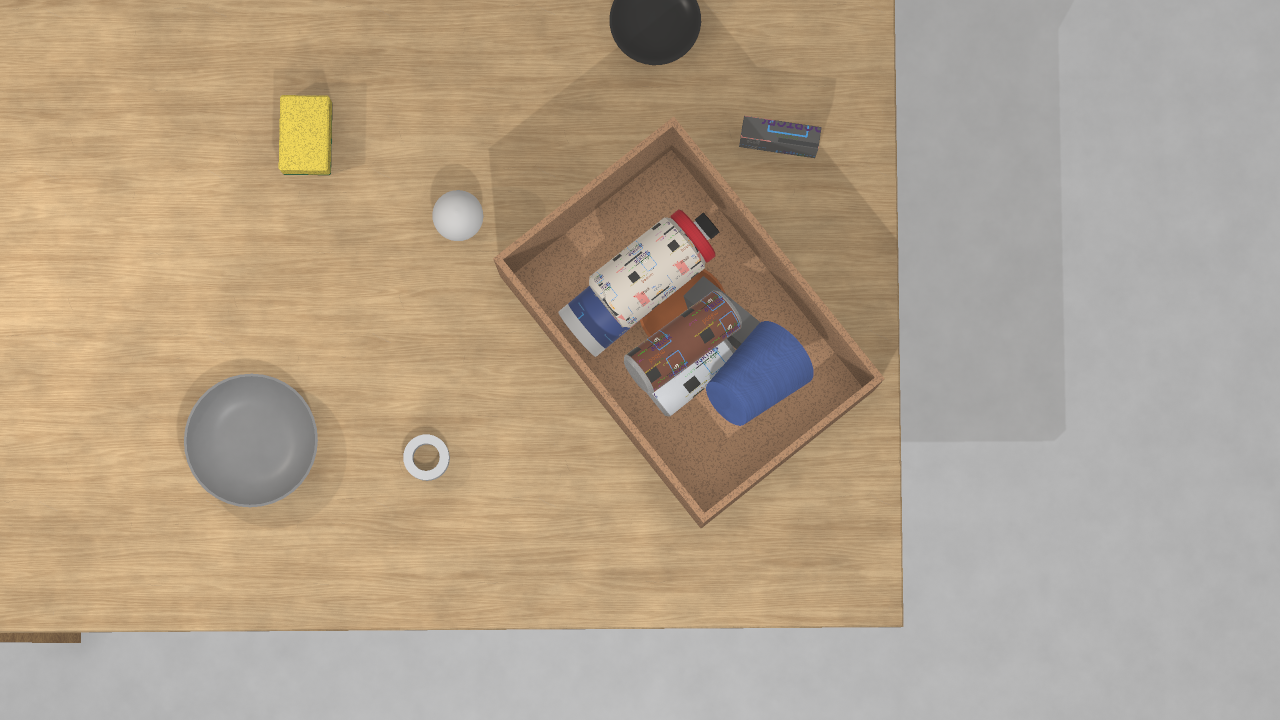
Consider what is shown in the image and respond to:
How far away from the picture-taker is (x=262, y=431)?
12.013 feet

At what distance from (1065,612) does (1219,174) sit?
0.669 meters

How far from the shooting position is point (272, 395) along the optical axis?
3.657 m

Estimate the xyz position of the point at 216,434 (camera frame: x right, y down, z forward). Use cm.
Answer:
(-49.7, 8.7, 366.0)

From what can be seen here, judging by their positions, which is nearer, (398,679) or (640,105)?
(640,105)

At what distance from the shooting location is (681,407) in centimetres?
366.4

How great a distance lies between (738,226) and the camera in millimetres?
3638

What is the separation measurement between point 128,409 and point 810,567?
0.822 m

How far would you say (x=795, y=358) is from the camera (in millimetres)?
3522

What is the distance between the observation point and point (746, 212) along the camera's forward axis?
11.539 ft

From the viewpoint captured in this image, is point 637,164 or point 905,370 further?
point 905,370

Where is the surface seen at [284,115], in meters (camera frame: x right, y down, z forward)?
(-0.417, -0.287, 3.659)

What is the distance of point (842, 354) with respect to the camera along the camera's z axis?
3615mm

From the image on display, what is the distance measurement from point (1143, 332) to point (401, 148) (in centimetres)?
128.6

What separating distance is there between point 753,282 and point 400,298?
416 mm

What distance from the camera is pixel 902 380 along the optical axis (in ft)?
14.652

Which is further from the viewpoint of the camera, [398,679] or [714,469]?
[398,679]

